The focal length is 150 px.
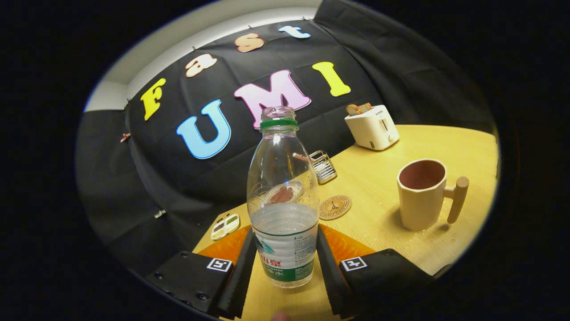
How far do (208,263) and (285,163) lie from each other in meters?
0.10

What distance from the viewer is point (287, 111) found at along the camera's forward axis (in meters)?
0.11

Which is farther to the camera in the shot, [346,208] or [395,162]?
[395,162]

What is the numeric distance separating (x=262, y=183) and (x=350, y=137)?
81.4 cm

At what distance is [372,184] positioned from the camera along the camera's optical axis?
0.36 m

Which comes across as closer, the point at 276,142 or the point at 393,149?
the point at 276,142

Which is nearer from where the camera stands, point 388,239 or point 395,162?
point 388,239

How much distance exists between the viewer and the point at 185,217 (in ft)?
2.38

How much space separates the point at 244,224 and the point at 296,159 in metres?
0.52

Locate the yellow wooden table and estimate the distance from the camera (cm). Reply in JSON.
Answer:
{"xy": [378, 178], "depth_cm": 37.3}

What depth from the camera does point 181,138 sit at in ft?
2.14

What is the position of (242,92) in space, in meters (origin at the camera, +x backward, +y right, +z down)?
(-0.663, -0.258, -0.456)

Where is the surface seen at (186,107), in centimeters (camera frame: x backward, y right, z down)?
(-62.8, -60.6, -39.4)

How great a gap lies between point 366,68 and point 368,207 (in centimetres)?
110.1

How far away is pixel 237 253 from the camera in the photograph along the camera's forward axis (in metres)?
0.08

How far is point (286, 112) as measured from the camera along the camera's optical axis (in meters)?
0.11

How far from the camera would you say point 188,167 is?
0.69 metres

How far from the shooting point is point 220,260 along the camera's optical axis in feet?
0.22
